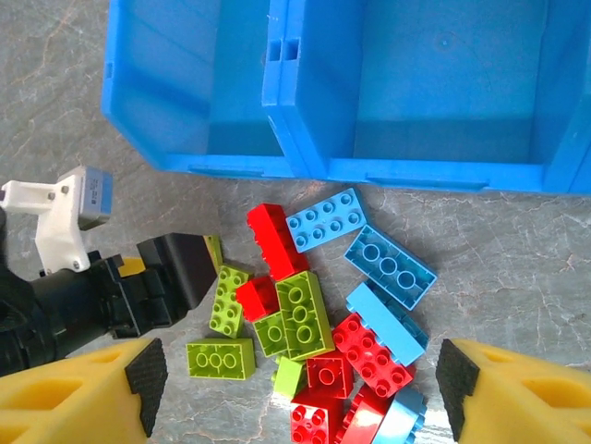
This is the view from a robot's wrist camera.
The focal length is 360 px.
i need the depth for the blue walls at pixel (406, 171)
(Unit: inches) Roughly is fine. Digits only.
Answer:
9
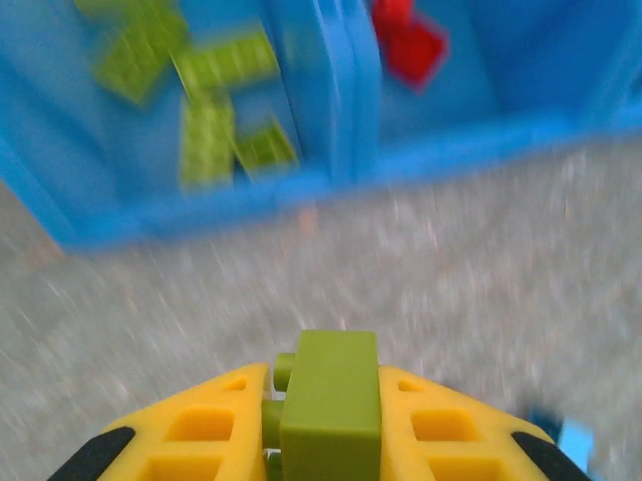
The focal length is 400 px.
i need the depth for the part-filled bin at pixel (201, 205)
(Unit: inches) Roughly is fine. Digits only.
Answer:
8
